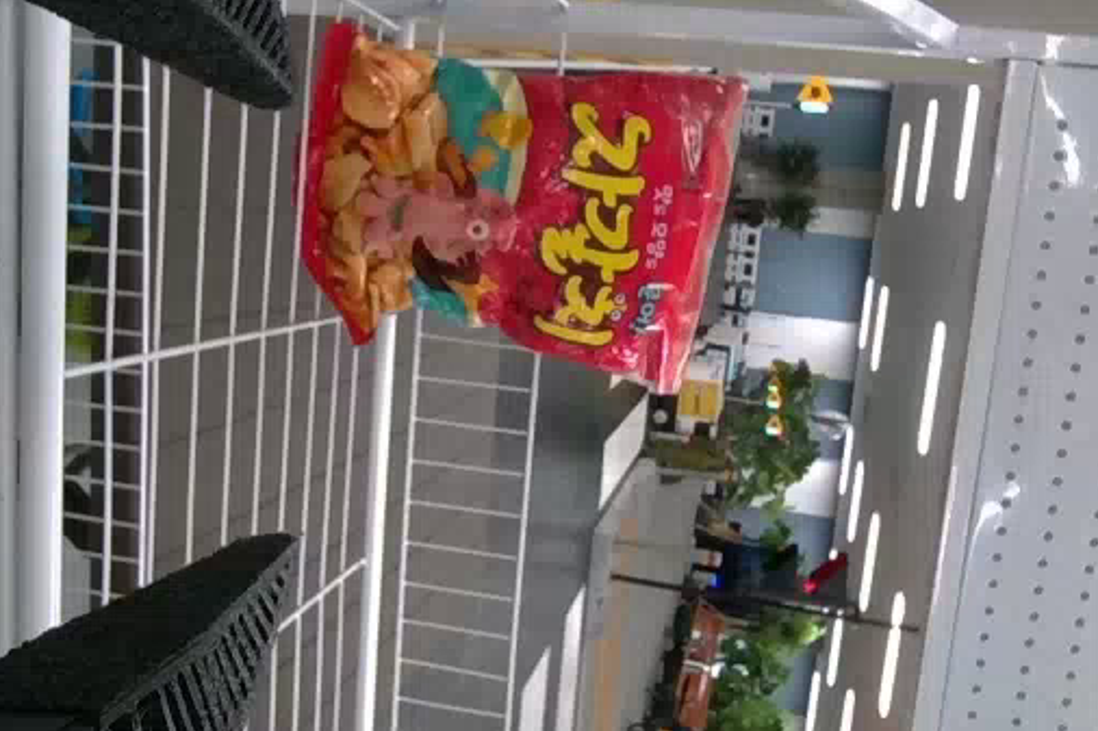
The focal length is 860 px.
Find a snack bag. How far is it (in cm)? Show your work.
Location: (543, 207)
Edges: (306, 171), (715, 238)
Span in the image = √((715 − 306)² + (238 − 171)²) = 414 px
Actual span ≈ 21.3 cm
Depth = focal length × actual span ÷ span in the image = 860 × 21.3 ÷ 414 = 44.2 cm
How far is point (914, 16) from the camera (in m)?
0.413
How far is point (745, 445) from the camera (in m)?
8.291
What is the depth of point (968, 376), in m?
0.469
